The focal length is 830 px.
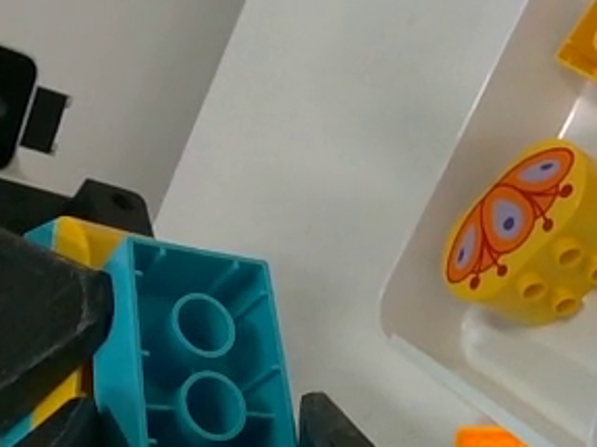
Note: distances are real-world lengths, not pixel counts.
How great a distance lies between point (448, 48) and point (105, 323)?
11.72 inches

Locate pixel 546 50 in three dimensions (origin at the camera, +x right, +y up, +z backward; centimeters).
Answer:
(8.7, 6.0, -30.5)

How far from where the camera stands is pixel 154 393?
0.460 feet

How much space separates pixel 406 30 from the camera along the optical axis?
443 millimetres

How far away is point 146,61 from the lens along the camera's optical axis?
704mm

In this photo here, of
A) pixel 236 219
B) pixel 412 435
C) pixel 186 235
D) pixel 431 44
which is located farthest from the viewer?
pixel 186 235

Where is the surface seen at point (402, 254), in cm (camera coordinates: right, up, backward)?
(3.8, -1.2, -30.5)

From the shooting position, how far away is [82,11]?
2.204 ft

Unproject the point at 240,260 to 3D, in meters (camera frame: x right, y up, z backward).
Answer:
(-0.012, -0.008, -0.162)

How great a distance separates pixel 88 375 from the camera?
6.14 inches

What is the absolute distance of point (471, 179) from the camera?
0.30m

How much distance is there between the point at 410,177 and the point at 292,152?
125 millimetres

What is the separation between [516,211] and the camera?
0.914ft

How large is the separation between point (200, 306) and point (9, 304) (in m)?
0.05

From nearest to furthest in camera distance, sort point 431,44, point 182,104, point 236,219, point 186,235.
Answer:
point 431,44 → point 236,219 → point 186,235 → point 182,104

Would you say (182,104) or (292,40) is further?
(182,104)

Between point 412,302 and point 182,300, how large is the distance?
6.77 inches

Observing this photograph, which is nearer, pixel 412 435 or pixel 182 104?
pixel 412 435

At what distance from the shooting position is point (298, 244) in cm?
46.0

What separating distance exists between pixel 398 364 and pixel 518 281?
0.10 meters

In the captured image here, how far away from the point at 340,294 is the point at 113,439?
0.28m

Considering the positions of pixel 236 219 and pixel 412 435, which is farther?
pixel 236 219

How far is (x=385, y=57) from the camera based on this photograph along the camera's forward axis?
45.1 centimetres
